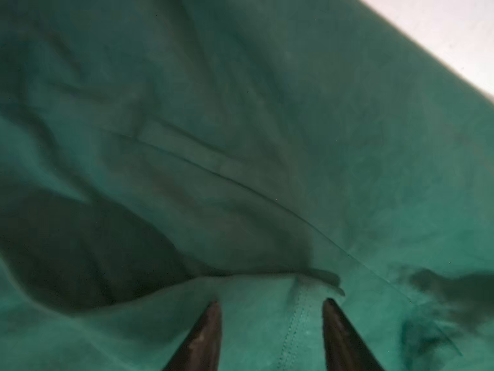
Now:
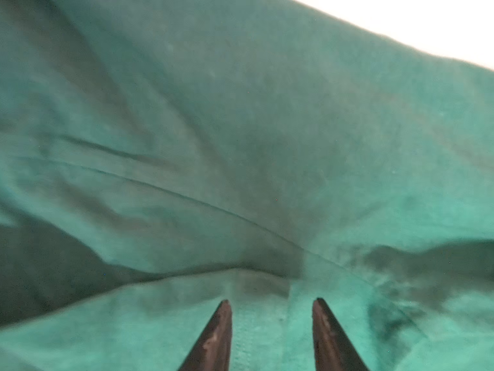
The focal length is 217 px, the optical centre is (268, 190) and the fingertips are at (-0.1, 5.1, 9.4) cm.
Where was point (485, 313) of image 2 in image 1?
out of view
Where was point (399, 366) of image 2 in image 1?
out of view
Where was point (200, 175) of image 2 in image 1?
[283, 180]
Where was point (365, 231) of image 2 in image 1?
[411, 254]
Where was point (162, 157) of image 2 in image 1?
[246, 156]
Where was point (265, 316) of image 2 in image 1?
[317, 321]
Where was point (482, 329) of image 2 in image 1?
out of view
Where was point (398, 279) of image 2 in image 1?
[440, 301]
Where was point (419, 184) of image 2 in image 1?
[481, 221]
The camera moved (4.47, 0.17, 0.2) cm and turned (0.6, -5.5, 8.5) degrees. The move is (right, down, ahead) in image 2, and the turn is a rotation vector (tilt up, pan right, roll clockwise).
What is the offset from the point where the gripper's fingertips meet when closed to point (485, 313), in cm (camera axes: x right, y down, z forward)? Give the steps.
In image 1: out of view, so can't triangulate
Depth by eye ≈ 9.9 cm
Right of the camera ≈ 10.0 cm
Down from the camera ≈ 5.3 cm
Offset = (right, down, depth) - fingertips = (10.0, 5.3, 9.9) - (-0.1, 5.1, 9.4) = (10.1, 0.2, 0.5) cm
Between the fingers? no
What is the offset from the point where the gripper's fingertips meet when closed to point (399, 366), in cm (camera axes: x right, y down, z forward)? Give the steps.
In image 1: out of view, so can't triangulate
Depth by eye ≈ 10.6 cm
Right of the camera ≈ 6.4 cm
Down from the camera ≈ 8.0 cm
Offset = (right, down, depth) - fingertips = (6.4, 8.0, 10.6) - (-0.1, 5.1, 9.4) = (6.5, 2.9, 1.2) cm
Between the fingers? no
